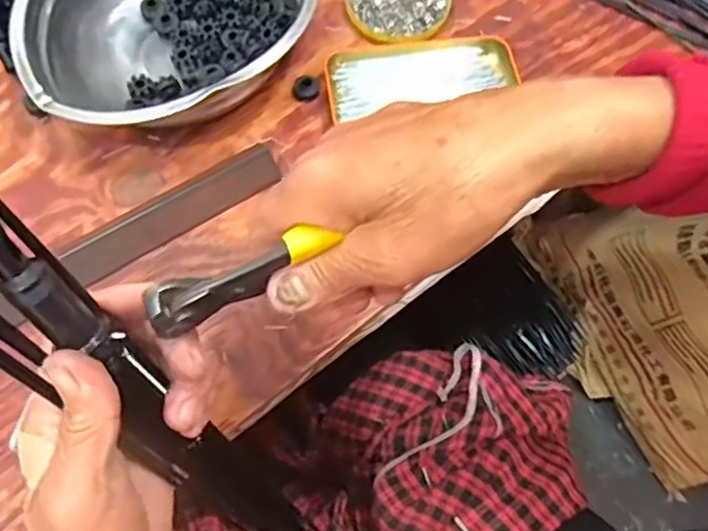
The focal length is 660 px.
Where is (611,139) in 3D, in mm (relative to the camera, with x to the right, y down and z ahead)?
(81, -40, 209)

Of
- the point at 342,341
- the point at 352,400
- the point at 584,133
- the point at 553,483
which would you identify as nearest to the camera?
the point at 584,133

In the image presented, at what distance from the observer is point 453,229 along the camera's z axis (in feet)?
0.740

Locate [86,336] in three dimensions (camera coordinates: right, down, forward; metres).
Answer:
(-0.102, 0.027, 0.252)

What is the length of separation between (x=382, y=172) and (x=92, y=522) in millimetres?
167

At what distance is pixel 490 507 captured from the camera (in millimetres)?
548

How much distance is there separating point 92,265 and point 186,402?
191mm

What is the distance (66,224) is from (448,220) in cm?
32.9

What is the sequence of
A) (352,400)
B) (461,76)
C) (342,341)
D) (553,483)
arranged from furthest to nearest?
1. (352,400)
2. (553,483)
3. (461,76)
4. (342,341)

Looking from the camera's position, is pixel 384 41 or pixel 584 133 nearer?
pixel 584 133

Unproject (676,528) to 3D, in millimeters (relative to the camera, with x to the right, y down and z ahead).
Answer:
(564, 461, 1162)

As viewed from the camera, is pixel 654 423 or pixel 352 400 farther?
pixel 654 423

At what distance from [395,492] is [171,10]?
0.440 metres

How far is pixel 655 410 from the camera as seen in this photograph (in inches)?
43.21

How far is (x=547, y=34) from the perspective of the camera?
1.795ft

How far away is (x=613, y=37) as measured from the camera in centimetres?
55.0

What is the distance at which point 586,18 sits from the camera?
0.553 metres

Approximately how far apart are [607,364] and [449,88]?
0.810 meters

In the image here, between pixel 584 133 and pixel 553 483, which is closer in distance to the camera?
pixel 584 133

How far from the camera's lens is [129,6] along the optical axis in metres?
0.521

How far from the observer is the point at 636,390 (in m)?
1.124

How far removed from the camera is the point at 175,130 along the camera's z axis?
49.3cm

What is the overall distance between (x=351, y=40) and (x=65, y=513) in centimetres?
41.0
